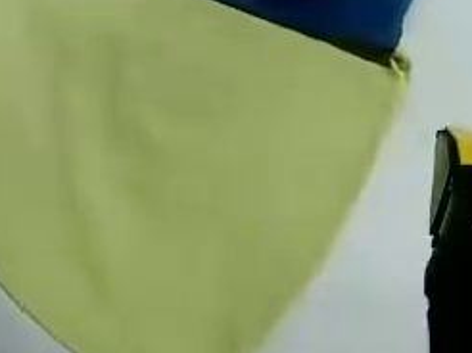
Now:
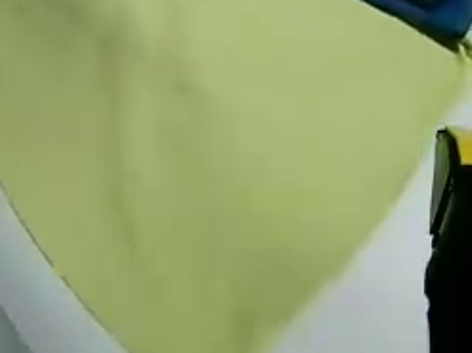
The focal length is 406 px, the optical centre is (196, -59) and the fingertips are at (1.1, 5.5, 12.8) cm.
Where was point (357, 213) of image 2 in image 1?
[311, 235]
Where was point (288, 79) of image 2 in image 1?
[227, 113]
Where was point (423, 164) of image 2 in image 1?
[368, 182]
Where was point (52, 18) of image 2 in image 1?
out of view
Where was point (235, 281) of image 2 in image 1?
[203, 307]
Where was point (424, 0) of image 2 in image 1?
[352, 21]
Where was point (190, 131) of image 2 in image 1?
[141, 167]
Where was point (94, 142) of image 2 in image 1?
[51, 186]
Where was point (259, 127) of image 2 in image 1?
[205, 161]
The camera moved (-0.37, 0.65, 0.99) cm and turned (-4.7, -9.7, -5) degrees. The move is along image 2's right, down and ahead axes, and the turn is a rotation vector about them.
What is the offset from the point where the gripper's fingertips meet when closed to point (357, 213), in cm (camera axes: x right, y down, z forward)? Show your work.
In image 1: (311, 235)
Lens distortion: too large to triangulate
Estimated depth ≈ 14.5 cm
Right of the camera ≈ 7.4 cm
Down from the camera ≈ 12.5 cm
From the fingertips = (right, down, depth) − fingertips = (7.4, 12.5, 14.5) − (1.1, 5.5, 12.8) = (6.3, 7.0, 1.7) cm
If I closed now, would that point be between the fingertips? no
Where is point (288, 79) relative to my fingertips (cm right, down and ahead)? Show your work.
In image 1: (227, 113)
Lens distortion: too large to triangulate
Estimated depth ≈ 21.1 cm
Right of the camera ≈ 5.1 cm
Down from the camera ≈ 7.6 cm
From the fingertips = (right, down, depth) − fingertips = (5.1, 7.6, 21.1) − (1.1, 5.5, 12.8) = (4.0, 2.1, 8.3) cm
If I closed now, would that point be between the fingertips? no
